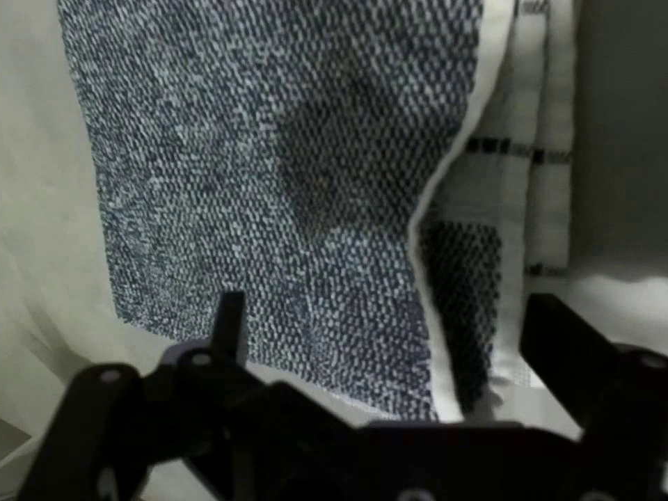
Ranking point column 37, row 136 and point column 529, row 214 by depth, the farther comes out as point column 37, row 136.
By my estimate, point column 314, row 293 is 21.0 centimetres from the camera.
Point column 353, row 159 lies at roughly 18.1 centimetres from the camera.
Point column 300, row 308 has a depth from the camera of 21.6 centimetres.
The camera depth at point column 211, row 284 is 23.7 centimetres.
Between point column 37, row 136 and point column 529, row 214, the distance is 29.5 centimetres.
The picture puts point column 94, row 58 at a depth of 22.6 centimetres.
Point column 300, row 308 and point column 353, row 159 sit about 7.0 centimetres from each other.
